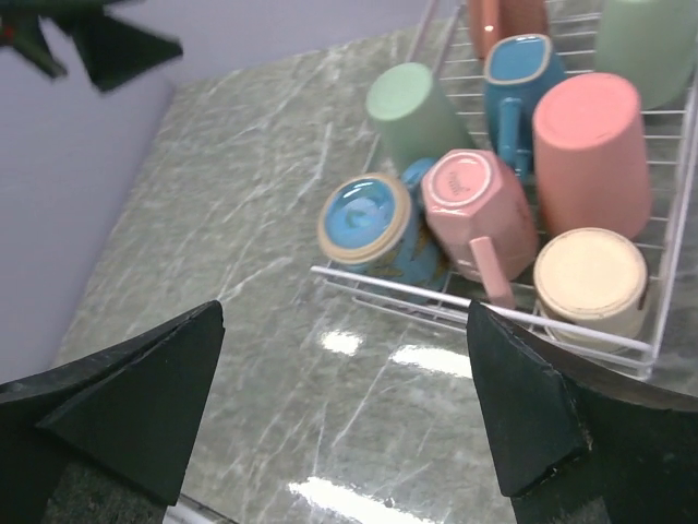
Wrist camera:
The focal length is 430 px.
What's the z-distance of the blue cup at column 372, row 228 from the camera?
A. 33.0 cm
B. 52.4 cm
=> A
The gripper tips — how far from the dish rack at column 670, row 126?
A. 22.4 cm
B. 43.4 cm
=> B
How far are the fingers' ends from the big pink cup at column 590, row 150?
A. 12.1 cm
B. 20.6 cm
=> B
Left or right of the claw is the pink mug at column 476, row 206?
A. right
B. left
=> A
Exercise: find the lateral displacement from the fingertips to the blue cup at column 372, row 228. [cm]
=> Right by 1.6 cm
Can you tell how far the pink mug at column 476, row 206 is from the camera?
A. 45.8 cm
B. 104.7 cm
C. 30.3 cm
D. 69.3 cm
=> C
